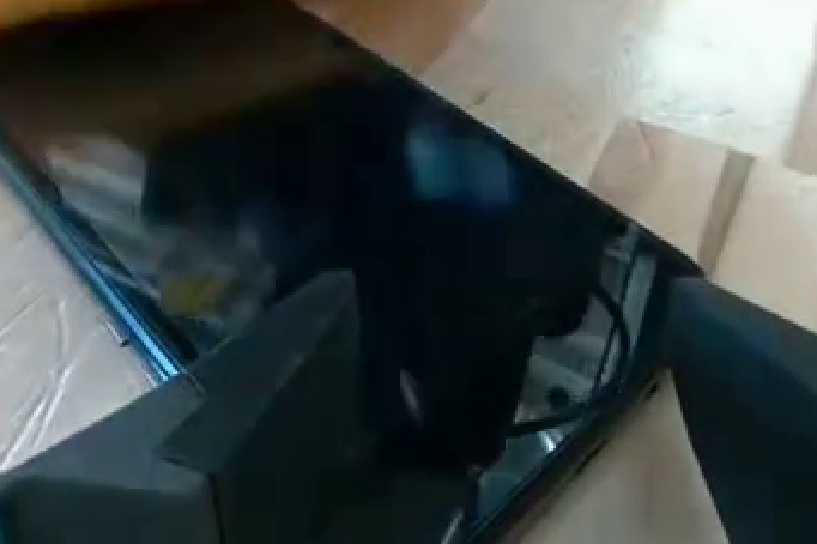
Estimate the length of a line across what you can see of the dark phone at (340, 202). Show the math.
Actual size ≈ 7.1 cm
Edge pixels: (148, 361), (453, 110)
Apparent size = √((453 - 148)² + (361 - 110)²) = 395 px
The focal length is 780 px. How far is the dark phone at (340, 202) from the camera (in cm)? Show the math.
Depth = focal length · actual size / apparent size = 780 · 7.1 / 395 = 14.0 cm
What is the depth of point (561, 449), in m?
0.109
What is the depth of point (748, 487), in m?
0.083
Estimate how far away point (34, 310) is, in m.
0.125
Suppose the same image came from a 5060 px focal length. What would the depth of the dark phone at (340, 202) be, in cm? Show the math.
Depth = focal length · actual size / apparent size = 5060 · 7.1 / 395 = 91.0 cm
